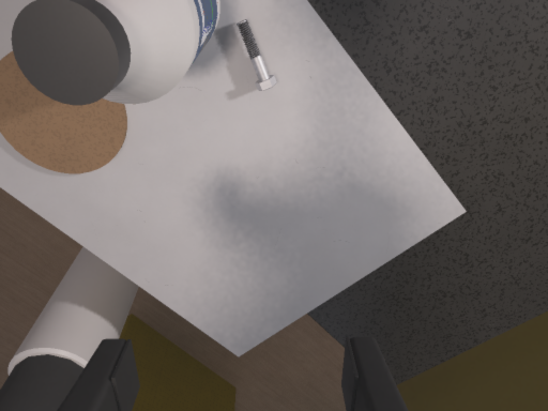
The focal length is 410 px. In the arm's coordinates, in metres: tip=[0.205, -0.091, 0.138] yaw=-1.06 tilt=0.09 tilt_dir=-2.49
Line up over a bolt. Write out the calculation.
Bolt: pixel (256, 58)
Spot straight below the gripper: (253, 134)
Gap right in the picture: about 0.004 m
Gap up in the picture: about 0.057 m
Picture right, in the arm's axes = (cos(yaw), sin(yaw)) = (cos(-1.06), sin(-1.06)) = (0.489, -0.872)
Picture up, in the arm's axes = (-sin(yaw), cos(yaw)) = (0.872, 0.489)
Move = gap right * picture right + gap up * picture up = 0.004 * (0.489, -0.872) + 0.057 * (0.872, 0.489) = (0.052, 0.024) m
Target = tip + move = (0.205, -0.091) + (0.052, 0.024) = (0.257, -0.067) m
Length of the move = sqrt(0.052^2 + 0.024^2) = 0.057 m
Already lined up (within 0.02 m)? 0.057 >= 0.02, so no
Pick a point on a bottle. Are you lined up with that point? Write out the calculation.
Bottle: pixel (97, 47)
Spot straight below the gripper: (253, 134)
Gap right in the picture: about -0.039 m
Gap up in the picture: about 0.090 m
Picture right, in the arm's axes = (cos(yaw), sin(yaw)) = (cos(-1.06), sin(-1.06)) = (0.489, -0.872)
Picture up, in the arm's axes = (-sin(yaw), cos(yaw)) = (0.872, 0.489)
Move = gap right * picture right + gap up * picture up = -0.039 * (0.489, -0.872) + 0.090 * (0.872, 0.489) = (0.059, 0.078) m
Target = tip + move = (0.205, -0.091) + (0.059, 0.078) = (0.264, -0.013) m
Length of the move = sqrt(0.059^2 + 0.078^2) = 0.098 m
Lined up (within 0.02 m)? 0.098 >= 0.02, so no
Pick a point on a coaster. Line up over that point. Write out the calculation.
Coaster: pixel (58, 125)
Spot straight below the gripper: (253, 134)
Gap right in the picture: about -0.140 m
Gap up in the picture: about 0.010 m
Picture right, in the arm's axes = (cos(yaw), sin(yaw)) = (cos(-1.06), sin(-1.06)) = (0.489, -0.872)
Picture up, in the arm's axes = (-sin(yaw), cos(yaw)) = (0.872, 0.489)
Move = gap right * picture right + gap up * picture up = -0.140 * (0.489, -0.872) + 0.010 * (0.872, 0.489) = (-0.060, 0.127) m
Target = tip + move = (0.205, -0.091) + (-0.060, 0.127) = (0.145, 0.036) m
Length of the move = sqrt((-0.060)^2 + 0.127^2) = 0.140 m
Already lined up (within 0.02 m)? 0.140 >= 0.02, so no
